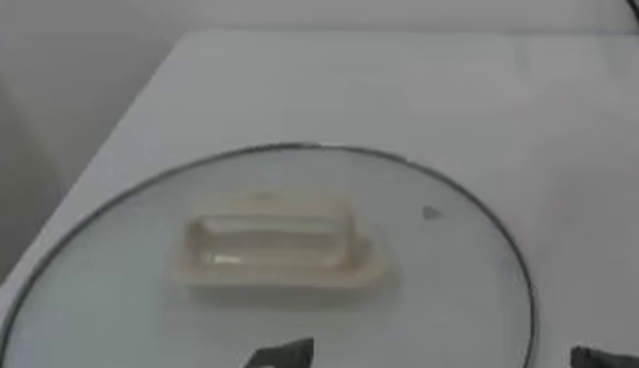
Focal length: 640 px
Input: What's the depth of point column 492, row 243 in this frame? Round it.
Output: Point column 492, row 243 sits 36 cm from the camera.
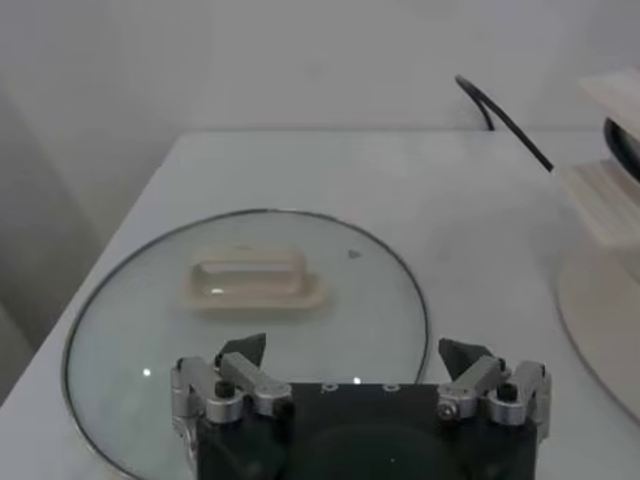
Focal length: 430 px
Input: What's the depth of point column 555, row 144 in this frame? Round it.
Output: Point column 555, row 144 sits 58 cm from the camera.
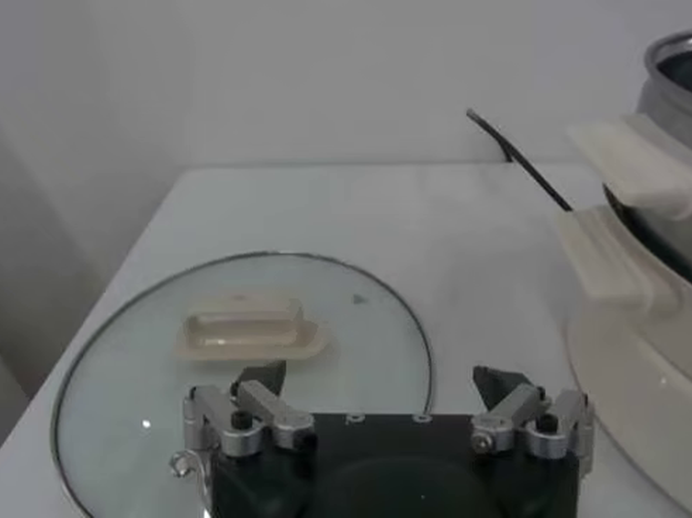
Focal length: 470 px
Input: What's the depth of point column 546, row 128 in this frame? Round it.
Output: Point column 546, row 128 sits 61 cm from the camera.
